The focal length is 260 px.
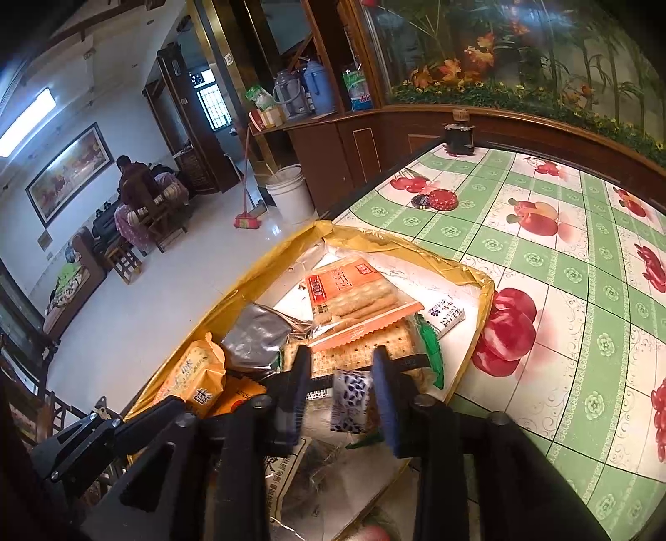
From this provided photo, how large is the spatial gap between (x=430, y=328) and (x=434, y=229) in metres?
0.155

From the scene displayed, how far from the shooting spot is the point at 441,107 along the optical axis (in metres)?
0.862

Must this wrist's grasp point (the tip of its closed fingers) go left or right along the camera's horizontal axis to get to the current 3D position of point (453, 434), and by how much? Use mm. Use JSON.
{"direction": "right", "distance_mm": 31}

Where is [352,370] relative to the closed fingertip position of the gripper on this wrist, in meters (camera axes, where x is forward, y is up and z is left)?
(0.007, -0.010, -0.006)

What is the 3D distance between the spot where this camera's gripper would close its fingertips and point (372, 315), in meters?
0.034

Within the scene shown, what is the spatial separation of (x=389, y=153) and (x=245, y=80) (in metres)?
1.231

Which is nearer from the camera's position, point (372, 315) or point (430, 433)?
point (430, 433)

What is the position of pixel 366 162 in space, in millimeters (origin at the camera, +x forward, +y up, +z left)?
(1299, 686, -145)

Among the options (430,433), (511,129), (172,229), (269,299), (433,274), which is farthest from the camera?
(172,229)

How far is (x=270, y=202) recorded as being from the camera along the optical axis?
7.261 ft

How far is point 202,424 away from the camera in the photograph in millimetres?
63

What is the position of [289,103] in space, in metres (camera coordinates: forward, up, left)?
(1.214, 1.083, 0.298)

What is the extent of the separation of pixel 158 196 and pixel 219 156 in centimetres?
114.8

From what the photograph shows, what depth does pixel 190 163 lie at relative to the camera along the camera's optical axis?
3128 millimetres

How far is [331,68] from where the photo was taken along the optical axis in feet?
3.288

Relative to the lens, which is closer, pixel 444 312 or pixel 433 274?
pixel 444 312

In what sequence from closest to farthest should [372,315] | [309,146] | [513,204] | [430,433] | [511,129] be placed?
1. [430,433]
2. [372,315]
3. [513,204]
4. [511,129]
5. [309,146]

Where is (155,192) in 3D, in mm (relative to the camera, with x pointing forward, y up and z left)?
(2181, 1058, 2066)

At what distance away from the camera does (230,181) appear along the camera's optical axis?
3.205 m

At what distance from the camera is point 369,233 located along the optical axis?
224 millimetres

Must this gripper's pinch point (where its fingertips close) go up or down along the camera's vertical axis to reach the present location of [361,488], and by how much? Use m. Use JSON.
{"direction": "down", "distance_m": 0.084}

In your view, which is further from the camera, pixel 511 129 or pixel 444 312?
pixel 511 129

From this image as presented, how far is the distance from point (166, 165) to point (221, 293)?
3.729 metres

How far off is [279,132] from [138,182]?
1.686 metres

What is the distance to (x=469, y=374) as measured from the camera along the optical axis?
0.156 m

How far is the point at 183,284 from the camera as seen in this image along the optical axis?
5.889 ft

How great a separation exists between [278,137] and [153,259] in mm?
2014
